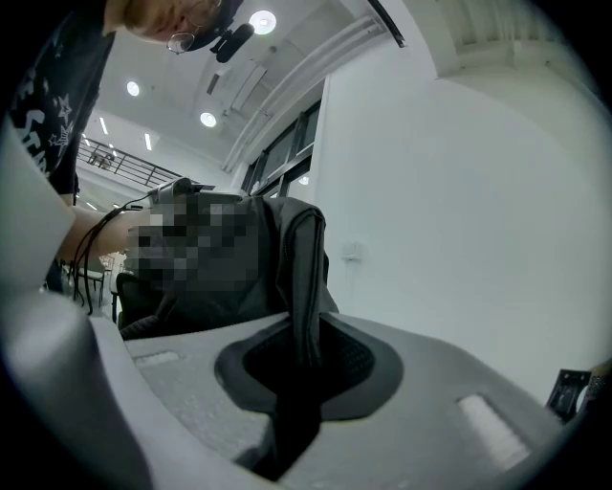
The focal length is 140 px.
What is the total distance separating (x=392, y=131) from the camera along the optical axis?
697mm

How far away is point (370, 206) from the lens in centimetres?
70.9

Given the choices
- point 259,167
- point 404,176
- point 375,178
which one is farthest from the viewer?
point 259,167

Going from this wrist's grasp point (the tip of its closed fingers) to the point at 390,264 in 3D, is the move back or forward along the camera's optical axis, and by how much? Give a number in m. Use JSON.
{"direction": "forward", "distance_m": 0.465}

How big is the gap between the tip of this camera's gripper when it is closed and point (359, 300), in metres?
0.612

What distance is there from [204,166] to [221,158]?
69.6cm

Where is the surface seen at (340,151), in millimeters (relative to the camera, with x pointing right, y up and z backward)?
(254, 683, -981)

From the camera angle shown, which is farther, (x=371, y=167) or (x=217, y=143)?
(x=217, y=143)

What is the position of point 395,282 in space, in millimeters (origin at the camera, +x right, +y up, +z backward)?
(365, -171, -535)

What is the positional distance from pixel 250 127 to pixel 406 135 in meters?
4.573

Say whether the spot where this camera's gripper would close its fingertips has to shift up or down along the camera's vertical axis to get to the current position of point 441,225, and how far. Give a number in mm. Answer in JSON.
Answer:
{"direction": "up", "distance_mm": 118}

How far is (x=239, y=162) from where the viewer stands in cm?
459.5

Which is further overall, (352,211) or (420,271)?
(352,211)

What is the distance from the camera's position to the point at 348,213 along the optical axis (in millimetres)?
797

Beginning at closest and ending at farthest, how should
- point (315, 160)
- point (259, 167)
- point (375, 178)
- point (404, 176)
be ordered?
point (404, 176) < point (375, 178) < point (315, 160) < point (259, 167)

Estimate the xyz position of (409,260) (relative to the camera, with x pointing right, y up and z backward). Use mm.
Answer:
(419, -79, -518)

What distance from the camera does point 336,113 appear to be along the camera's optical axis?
3.933 feet

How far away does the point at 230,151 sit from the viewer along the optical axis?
424.6 centimetres

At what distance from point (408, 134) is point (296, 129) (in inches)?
114.37

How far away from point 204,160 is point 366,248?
6221 millimetres

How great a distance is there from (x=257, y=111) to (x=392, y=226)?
4.487 meters

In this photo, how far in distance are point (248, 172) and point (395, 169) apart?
5031 mm

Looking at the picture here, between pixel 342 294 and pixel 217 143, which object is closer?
pixel 342 294

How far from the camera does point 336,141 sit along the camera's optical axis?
1055 mm

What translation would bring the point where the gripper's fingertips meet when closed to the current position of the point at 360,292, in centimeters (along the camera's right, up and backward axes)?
(25.6, -18.3, -52.2)

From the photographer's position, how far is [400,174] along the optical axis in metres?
0.625

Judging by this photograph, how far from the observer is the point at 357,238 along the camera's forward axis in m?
0.718
